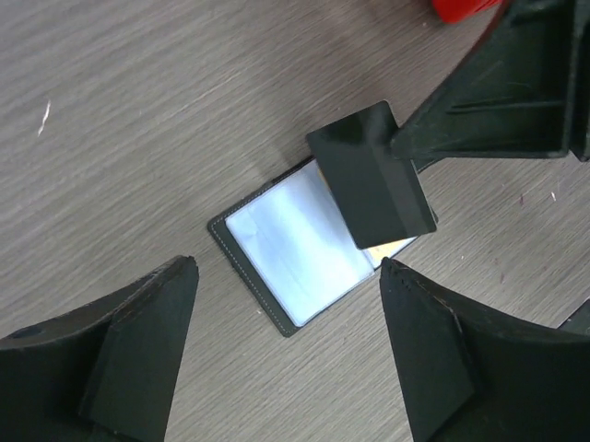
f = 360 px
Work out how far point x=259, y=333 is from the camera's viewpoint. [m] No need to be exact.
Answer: 0.27 m
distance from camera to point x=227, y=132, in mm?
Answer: 272 mm
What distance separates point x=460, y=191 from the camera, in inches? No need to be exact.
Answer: 12 in
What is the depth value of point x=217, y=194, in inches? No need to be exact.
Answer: 11 in
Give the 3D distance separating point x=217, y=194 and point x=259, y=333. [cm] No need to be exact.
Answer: 11 cm
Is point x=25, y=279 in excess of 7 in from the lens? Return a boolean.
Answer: true
